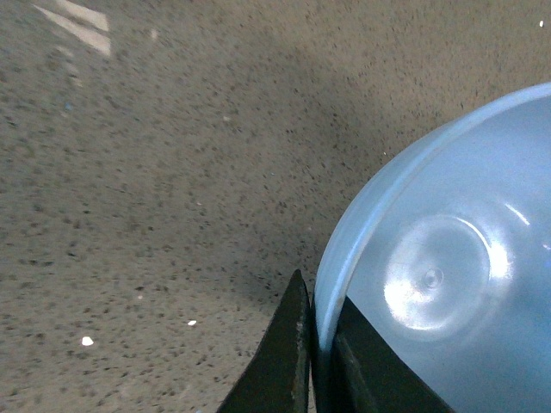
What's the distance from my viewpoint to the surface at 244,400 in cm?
5.7
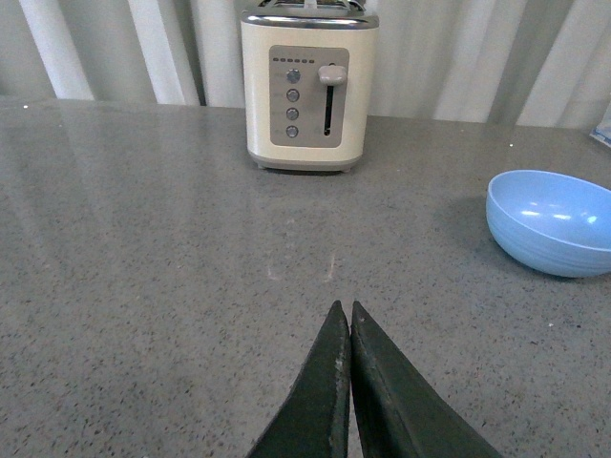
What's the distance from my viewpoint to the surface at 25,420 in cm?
22.1
